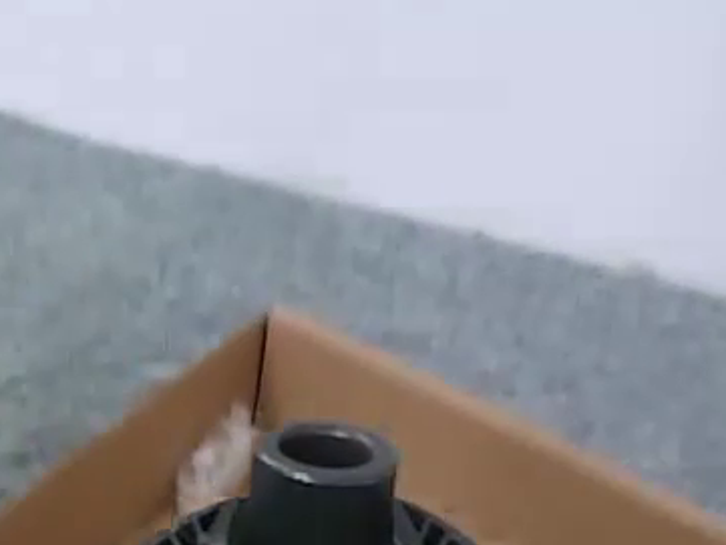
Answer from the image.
Let me check the distance from the box located at column 590, row 537 to the spot at pixel column 672, row 451. (in millimetres) No need to be exact. Leave out the unit.

84

how far away is the box located at column 590, row 537 from the camera in this shot
(in millimetres) No need to be exact. Leave out the unit.

224

Tell me how far into the scene the spot at pixel column 318, row 336 sits, measured from the camera. (in millimetres) No need to be exact. Leave out the unit.

246

i need the depth for the spot at pixel column 409, row 216
(in millimetres) No need to be exact. Leave out the unit.

426

is the spot at pixel column 477, row 419 behind the spot at pixel column 123, row 300 depth-wise

no

closer one? the spot at pixel column 672, row 451 / the spot at pixel column 598, row 167

spot at pixel column 672, row 451

Quick one: depth of the spot at pixel column 493, row 107? (in millimetres) No need to be exact. Leave out the unit.

388

